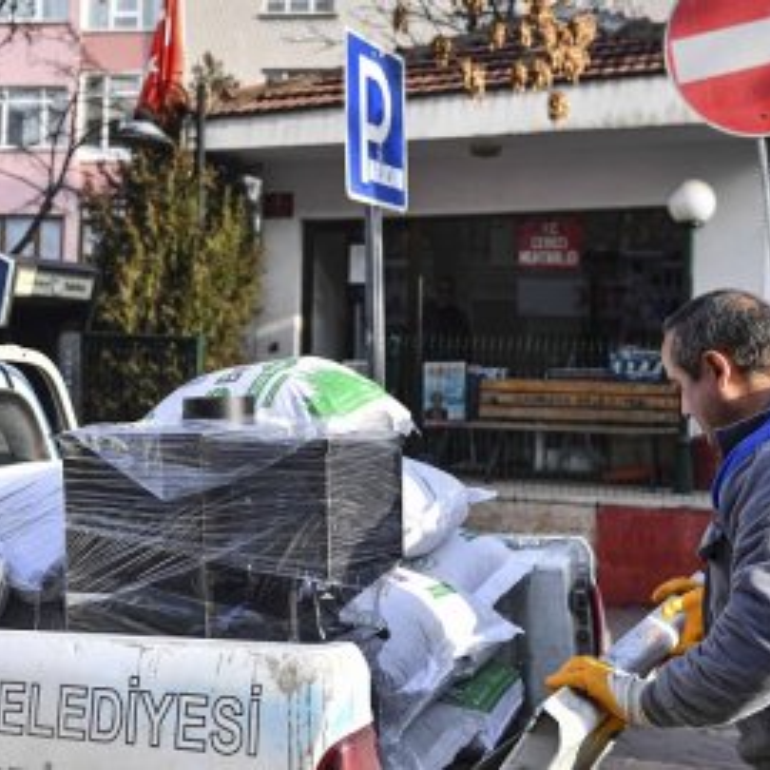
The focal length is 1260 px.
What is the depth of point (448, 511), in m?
3.178
